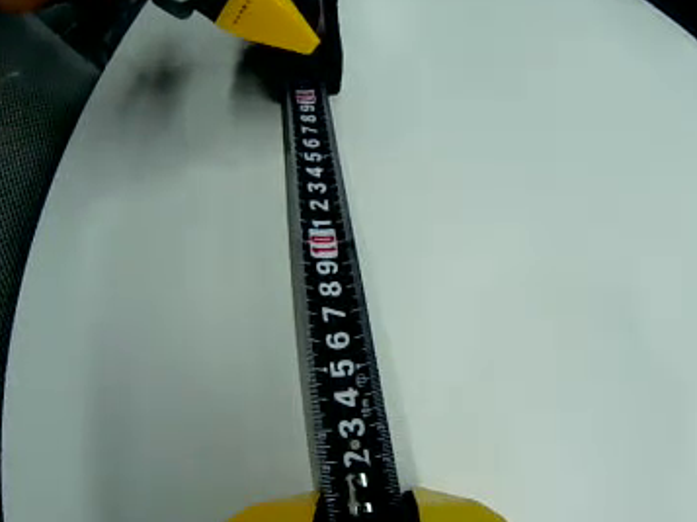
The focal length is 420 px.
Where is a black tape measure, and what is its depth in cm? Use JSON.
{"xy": [348, 429], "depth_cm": 12.1}
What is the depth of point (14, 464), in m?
0.132
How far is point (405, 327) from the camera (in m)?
0.150
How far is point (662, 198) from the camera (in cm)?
16.9
